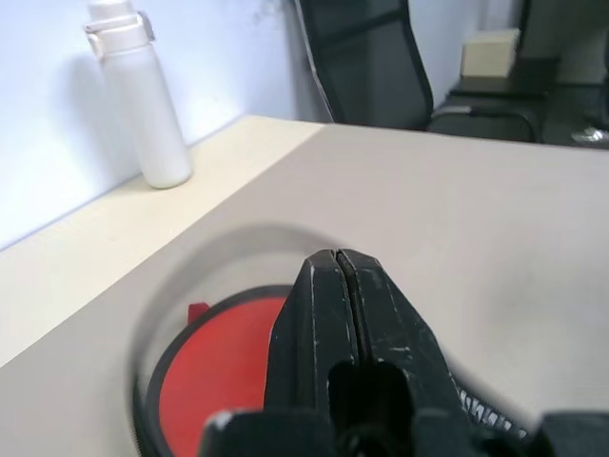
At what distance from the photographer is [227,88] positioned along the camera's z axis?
772mm

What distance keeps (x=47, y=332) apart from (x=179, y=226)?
0.587ft

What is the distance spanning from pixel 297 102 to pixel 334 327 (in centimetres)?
99.5

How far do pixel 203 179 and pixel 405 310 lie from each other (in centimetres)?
53.2

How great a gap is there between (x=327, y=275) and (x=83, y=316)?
358 millimetres

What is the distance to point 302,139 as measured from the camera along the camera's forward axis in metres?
0.64

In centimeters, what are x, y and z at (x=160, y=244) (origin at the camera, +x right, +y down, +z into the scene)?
(-16.6, 1.6, 43.8)

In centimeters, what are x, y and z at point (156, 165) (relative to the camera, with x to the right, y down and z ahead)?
(-22.2, -9.9, 56.9)

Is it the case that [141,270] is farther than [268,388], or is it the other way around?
[141,270]

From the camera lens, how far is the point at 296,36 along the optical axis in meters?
0.95

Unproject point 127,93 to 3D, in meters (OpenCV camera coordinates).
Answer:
(-0.236, -0.185, 0.504)

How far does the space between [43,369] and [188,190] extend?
0.29m

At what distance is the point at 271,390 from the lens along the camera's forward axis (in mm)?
62

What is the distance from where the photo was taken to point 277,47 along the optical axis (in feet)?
2.93

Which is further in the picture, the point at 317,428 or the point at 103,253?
the point at 103,253

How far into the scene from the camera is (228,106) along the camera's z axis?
2.564 ft

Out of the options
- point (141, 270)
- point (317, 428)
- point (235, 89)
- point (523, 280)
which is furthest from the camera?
point (235, 89)

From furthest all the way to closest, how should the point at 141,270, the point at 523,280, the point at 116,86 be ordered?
1. the point at 116,86
2. the point at 141,270
3. the point at 523,280

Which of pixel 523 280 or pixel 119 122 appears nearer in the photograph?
pixel 523 280

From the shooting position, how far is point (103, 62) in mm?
479

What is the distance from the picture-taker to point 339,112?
3.431 feet

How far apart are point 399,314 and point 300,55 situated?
1030mm

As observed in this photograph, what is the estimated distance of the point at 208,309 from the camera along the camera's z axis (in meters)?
0.30
